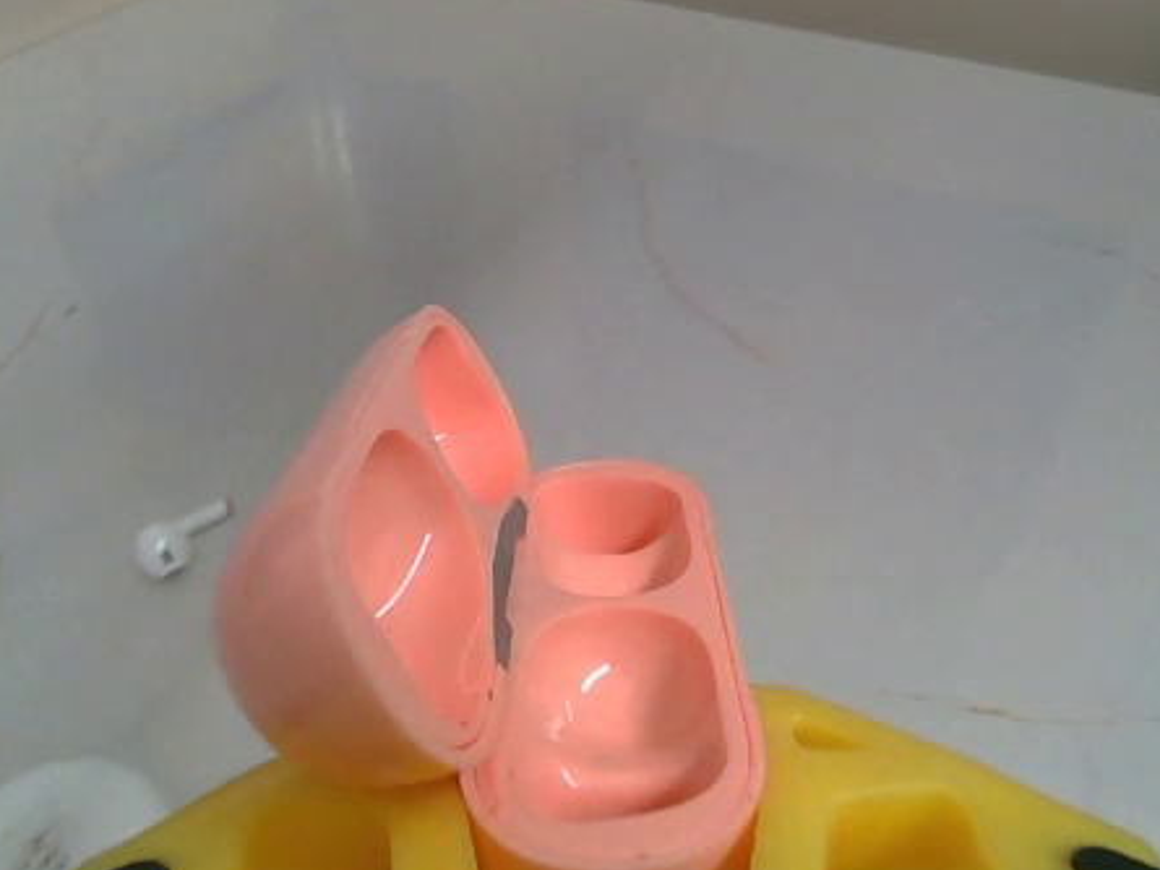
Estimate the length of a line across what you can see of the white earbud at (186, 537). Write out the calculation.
Actual span ~ 3.1 cm
Edges: (136, 562), (231, 515)
Span in the image = sqrt((231 - 136)**2 + (562 - 515)**2) = 106 px
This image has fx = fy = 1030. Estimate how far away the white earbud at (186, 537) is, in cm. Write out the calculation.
Depth = focal length * actual span / span in the image = 1030 * 3.1 / 106 = 30.1 cm
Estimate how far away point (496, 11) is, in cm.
64.5
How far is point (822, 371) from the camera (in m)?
0.377
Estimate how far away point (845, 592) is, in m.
0.299
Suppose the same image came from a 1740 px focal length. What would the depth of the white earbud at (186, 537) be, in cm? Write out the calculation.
Depth = focal length * actual span / span in the image = 1740 * 3.1 / 106 = 50.9 cm
